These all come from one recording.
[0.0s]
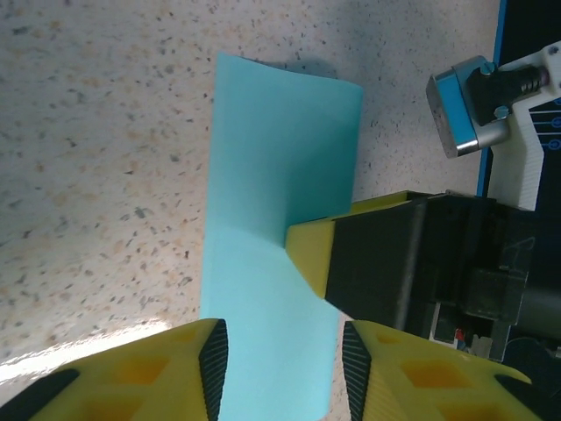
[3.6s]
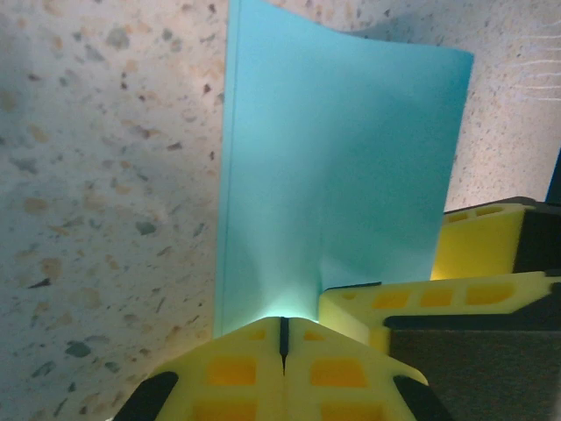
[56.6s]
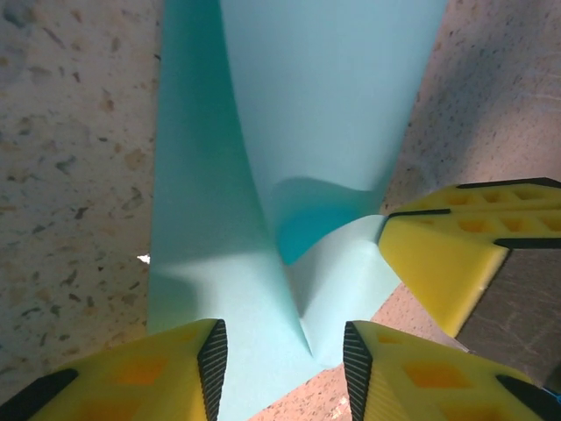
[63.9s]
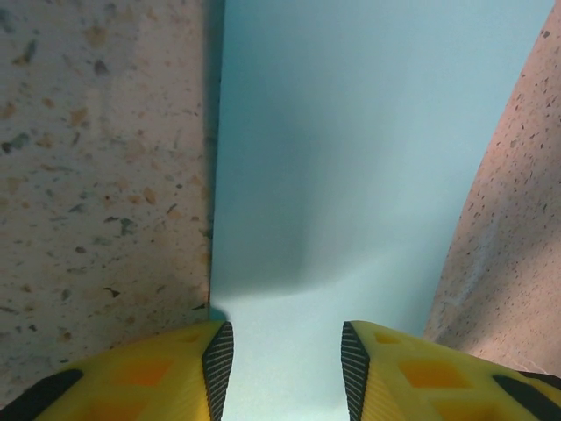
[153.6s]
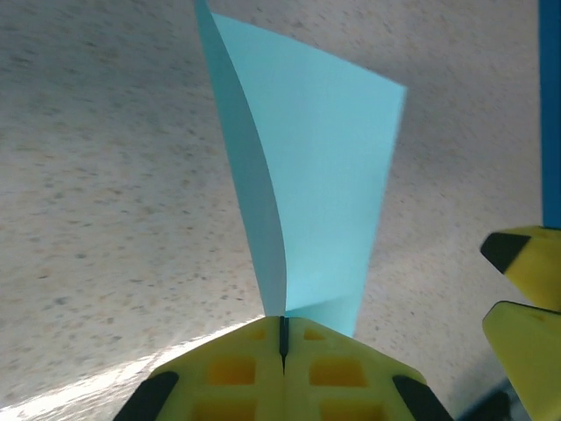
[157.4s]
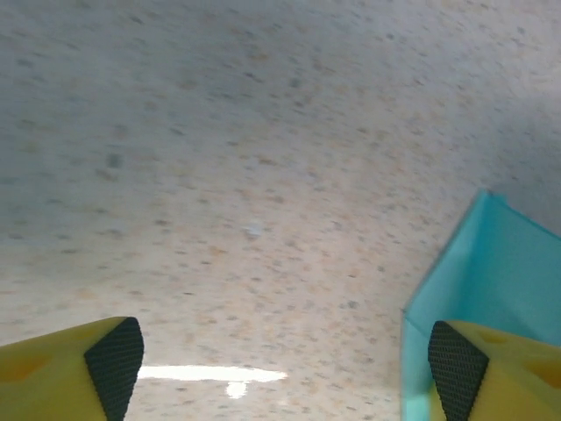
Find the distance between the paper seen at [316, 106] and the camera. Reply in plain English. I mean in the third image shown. It's 0.096 m away.
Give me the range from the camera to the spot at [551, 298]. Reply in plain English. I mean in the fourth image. It's 0.271 m away.
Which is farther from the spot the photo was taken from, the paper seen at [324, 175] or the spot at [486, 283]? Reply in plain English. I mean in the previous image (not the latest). the spot at [486, 283]
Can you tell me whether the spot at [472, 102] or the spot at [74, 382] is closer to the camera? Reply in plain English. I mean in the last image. The spot at [74, 382], by the look of it.
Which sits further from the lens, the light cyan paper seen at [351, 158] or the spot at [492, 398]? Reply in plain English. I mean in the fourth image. The farther one is the light cyan paper seen at [351, 158].
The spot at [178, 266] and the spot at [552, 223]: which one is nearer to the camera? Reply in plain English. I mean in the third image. It looks like the spot at [178, 266] is nearer.
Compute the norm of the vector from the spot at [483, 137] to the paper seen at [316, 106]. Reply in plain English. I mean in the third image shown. Estimated: 0.148 m.
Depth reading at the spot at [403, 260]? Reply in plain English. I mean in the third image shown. That's 0.121 m.
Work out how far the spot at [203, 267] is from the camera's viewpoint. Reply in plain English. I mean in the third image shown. About 0.091 m from the camera.
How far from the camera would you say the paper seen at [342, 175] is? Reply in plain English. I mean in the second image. The camera is 0.109 m from the paper seen at [342, 175].
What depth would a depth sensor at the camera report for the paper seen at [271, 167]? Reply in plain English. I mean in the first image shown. It's about 0.182 m away.
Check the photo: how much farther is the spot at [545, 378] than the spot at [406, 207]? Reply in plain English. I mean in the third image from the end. It's 0.053 m farther away.
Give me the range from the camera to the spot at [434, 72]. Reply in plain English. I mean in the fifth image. Depth: 0.343 m.
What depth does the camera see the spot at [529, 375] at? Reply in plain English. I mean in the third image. Around 0.108 m.
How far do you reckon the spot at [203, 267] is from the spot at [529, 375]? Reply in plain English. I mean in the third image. I get 0.108 m.
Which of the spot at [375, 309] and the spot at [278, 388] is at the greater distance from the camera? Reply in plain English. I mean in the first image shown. The more distant is the spot at [278, 388].
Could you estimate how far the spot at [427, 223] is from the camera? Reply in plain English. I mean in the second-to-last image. The camera is 0.350 m from the spot at [427, 223].
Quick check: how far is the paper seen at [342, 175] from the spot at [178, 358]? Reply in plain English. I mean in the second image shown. approx 0.071 m
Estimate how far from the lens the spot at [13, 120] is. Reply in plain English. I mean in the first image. It's 0.100 m away.
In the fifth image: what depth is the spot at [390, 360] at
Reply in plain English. I'd estimate 0.067 m.
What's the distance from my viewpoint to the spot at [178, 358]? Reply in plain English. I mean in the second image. I'd estimate 0.067 m.
